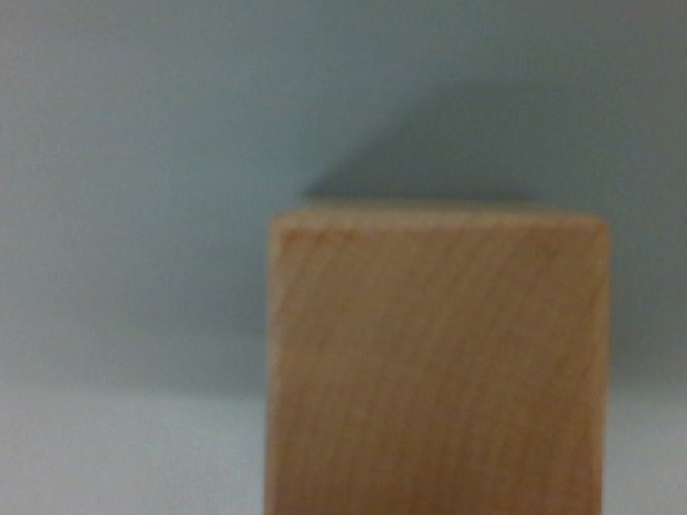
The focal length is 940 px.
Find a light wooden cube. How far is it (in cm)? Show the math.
Position in the image: (437, 377)
Opposite edges: (270, 372), (606, 378)
Size in pixels = sqrt((606 - 270)^2 + (378 - 372)^2) = 336 px
Physical size ≈ 4.4 cm
Depth = focal length * physical size / size in pixels = 940 * 4.4 / 336 = 12.3 cm
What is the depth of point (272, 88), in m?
0.158
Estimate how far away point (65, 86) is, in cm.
15.8
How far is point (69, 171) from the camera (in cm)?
15.9
